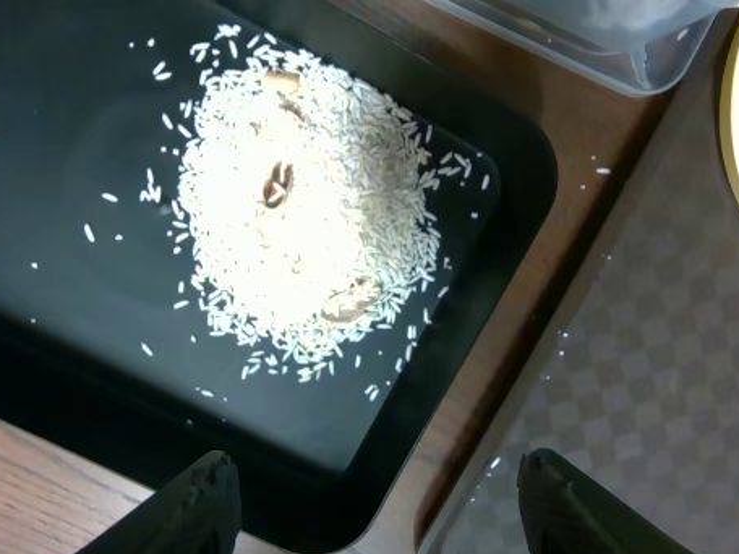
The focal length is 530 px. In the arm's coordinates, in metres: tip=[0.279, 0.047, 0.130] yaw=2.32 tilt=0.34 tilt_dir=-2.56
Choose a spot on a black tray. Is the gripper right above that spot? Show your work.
Black tray: pixel (20, 132)
Going straight down, the gripper lands at: (355, 332)
Gap right in the picture: about -0.138 m
Gap up in the picture: about 0.085 m
Picture right, in the arm's axes = (cos(yaw), sin(yaw)) = (cos(2.32), sin(2.32)) = (-0.681, 0.732)
Picture up, in the arm's axes = (-sin(yaw), cos(yaw)) = (-0.732, -0.681)
Move = gap right * picture right + gap up * picture up = -0.138 * (-0.681, 0.732) + 0.085 * (-0.732, -0.681) = (0.032, -0.159) m
Target = tip + move = (0.279, 0.047) + (0.032, -0.159) = (0.311, -0.112) m
Distance to move = sqrt(0.032^2 + (-0.159)^2) = 0.162 m
Lined up (within 0.02 m)? 0.162 >= 0.02, so no
